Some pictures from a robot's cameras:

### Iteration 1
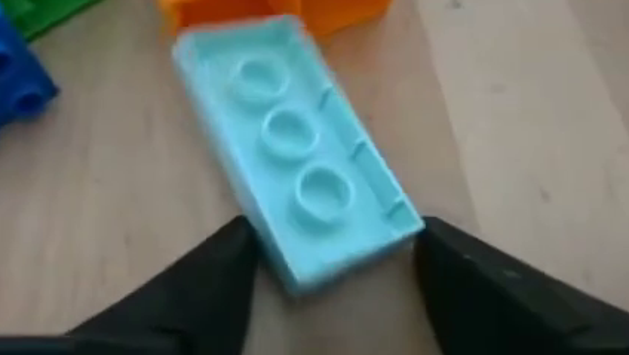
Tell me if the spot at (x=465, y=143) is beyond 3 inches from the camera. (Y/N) Y.
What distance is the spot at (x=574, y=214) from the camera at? 4.3 inches.

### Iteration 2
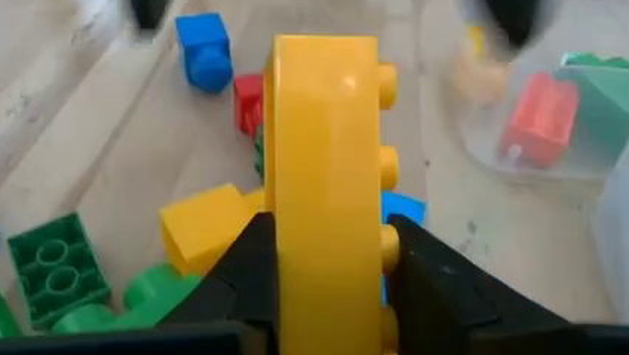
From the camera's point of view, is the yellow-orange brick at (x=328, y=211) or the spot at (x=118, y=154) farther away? The spot at (x=118, y=154).
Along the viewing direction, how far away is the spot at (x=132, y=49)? 13.8 inches.
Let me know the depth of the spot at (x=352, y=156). 3.6 inches.
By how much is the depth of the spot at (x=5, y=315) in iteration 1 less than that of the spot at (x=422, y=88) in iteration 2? 10.0 inches.
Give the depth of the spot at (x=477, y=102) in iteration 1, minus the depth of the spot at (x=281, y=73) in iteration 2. 1.0 inches.
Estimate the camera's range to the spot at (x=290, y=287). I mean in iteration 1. 3.7 inches.
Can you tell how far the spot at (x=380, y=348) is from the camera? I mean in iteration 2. 3.7 inches.
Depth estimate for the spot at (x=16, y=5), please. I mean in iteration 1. 4.1 inches.
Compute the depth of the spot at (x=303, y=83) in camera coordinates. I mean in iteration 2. 3.6 inches.
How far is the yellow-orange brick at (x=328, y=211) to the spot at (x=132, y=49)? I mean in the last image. 12.3 inches.
